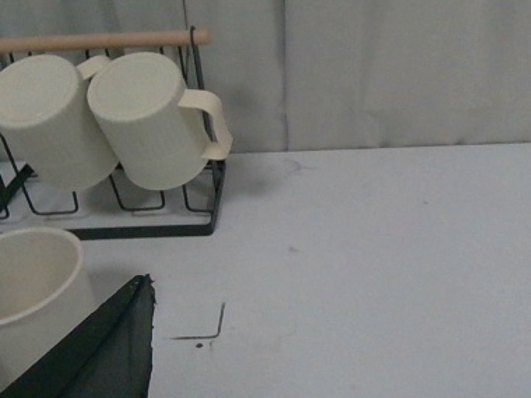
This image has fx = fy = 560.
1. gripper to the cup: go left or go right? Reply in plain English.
Left.
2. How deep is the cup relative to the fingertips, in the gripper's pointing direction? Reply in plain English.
Roughly 22.0 centimetres.
